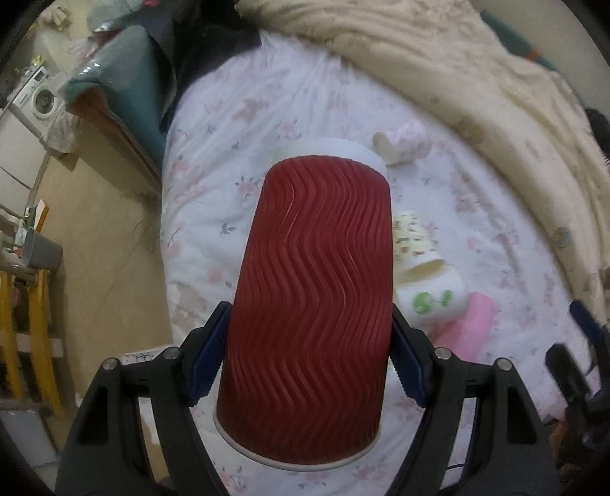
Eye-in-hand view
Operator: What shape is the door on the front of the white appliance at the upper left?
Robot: Round
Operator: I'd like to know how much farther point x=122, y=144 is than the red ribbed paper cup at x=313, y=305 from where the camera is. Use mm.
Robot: approx. 161 mm
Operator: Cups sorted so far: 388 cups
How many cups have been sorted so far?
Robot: 388 cups
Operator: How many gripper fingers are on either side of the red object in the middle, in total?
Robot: Two
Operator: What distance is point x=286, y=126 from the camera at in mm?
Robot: approx. 332 mm
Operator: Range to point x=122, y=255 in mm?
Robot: approx. 754 mm
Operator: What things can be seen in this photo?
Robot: There is a red ribbed cup in a gripper, a few paler cups and a pink object on a floral sheet, a cream cloth, and a washing machine in the background.
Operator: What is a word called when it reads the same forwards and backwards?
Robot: It is called a palindrome.
